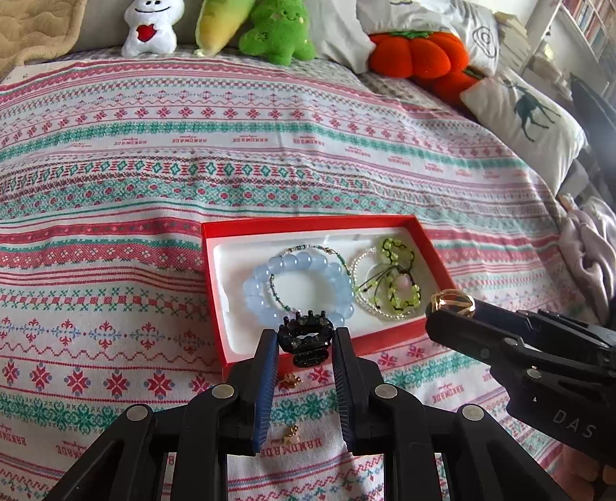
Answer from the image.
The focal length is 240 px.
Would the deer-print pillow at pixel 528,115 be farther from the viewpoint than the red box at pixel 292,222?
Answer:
yep
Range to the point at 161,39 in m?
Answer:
0.359 m
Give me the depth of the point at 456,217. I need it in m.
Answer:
0.347 m
